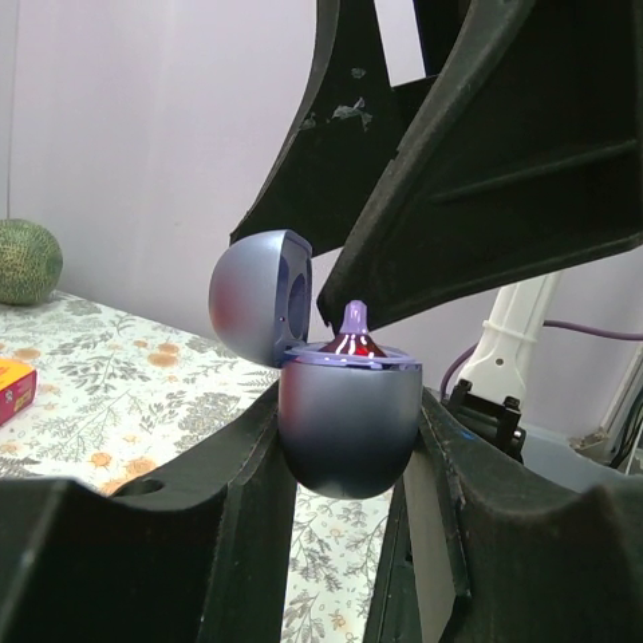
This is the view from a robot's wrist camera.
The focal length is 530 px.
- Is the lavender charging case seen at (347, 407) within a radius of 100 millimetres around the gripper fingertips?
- yes
